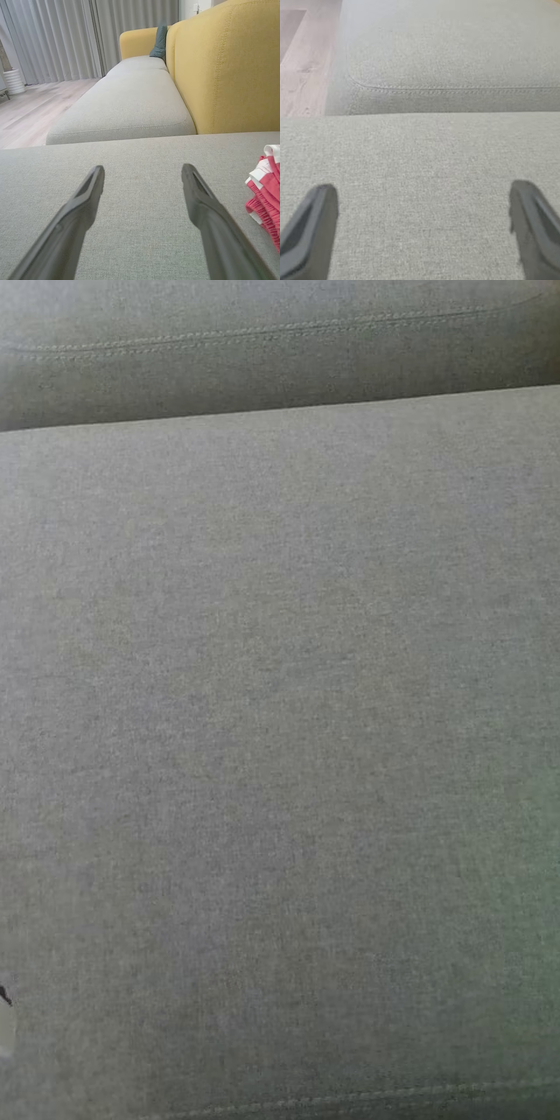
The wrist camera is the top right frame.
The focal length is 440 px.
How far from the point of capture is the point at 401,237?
0.285 m

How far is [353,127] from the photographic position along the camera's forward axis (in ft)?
1.447

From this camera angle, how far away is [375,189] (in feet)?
1.089

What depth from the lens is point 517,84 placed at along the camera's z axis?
2.139 feet

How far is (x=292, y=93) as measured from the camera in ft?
4.630

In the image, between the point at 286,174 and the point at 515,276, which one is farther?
the point at 286,174

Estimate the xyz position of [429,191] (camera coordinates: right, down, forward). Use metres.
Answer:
(0.007, 0.039, 0.330)

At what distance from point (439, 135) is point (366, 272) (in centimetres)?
19.1

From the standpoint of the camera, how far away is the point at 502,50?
2.322 ft

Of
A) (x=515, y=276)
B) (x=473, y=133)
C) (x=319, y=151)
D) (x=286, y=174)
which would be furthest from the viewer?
(x=473, y=133)

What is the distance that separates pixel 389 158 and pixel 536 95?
13.73 inches

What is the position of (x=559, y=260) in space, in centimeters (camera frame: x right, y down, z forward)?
(2.6, 2.2, 7.9)

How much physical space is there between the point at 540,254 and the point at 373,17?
0.843 meters

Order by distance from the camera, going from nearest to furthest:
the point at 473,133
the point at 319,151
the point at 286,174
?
the point at 286,174
the point at 319,151
the point at 473,133

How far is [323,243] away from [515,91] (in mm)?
589

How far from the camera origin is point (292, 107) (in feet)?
4.314

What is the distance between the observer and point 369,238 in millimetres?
283

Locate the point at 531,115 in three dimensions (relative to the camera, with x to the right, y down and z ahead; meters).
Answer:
(0.126, -0.028, 0.493)

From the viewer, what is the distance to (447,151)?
1.269 feet

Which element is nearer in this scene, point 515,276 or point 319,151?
point 515,276

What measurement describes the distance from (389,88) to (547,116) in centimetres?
24.1

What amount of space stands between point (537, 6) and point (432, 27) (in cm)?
32.7
